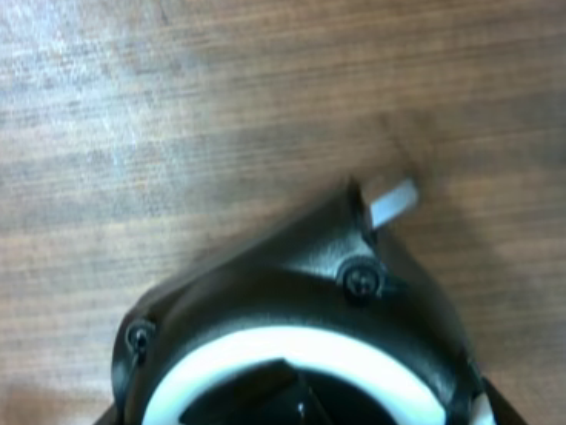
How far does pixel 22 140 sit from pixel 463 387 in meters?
0.09

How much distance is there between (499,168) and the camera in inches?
3.63

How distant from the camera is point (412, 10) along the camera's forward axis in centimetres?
8.6

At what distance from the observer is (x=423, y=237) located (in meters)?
0.10

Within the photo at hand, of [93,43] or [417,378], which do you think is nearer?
[417,378]

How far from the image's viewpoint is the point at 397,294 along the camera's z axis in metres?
0.07

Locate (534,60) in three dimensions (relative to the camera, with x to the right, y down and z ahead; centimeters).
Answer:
(4.5, -2.7, 8.7)

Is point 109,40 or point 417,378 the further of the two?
point 109,40

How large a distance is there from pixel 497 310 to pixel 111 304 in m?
0.08

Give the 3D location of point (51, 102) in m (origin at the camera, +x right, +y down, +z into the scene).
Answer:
(-0.044, -0.021, 0.097)

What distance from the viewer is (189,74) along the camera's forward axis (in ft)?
0.30

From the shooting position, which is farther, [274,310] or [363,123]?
[363,123]

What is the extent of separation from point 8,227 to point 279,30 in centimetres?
6.8

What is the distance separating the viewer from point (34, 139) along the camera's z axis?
0.325ft

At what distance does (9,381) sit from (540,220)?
0.12m

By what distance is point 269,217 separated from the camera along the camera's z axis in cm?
9.9

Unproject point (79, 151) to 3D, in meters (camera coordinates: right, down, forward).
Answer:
(-0.039, -0.012, 0.099)

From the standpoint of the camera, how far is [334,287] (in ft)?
0.24

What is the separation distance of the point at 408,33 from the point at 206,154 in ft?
0.14

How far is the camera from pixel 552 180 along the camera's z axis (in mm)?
92

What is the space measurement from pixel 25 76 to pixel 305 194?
0.06m
